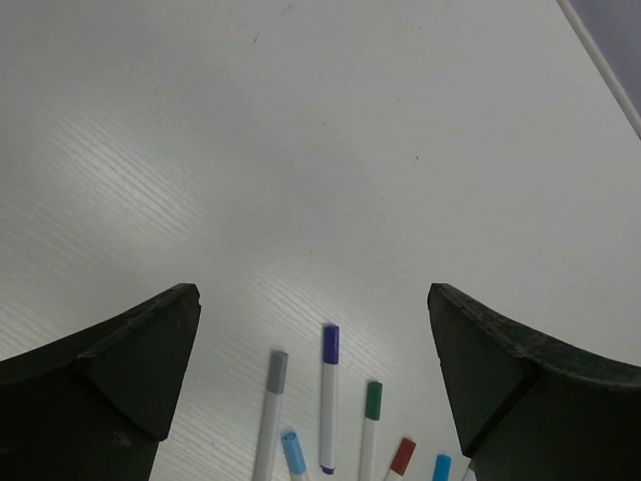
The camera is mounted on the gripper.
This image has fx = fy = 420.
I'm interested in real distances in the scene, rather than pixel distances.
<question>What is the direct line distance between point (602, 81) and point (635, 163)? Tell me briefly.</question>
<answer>Looks like 0.115 m.</answer>
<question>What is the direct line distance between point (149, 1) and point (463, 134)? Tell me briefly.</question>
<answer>Looks like 0.286 m.</answer>
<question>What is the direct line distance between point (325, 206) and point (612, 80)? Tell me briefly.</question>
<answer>Looks like 0.424 m.</answer>
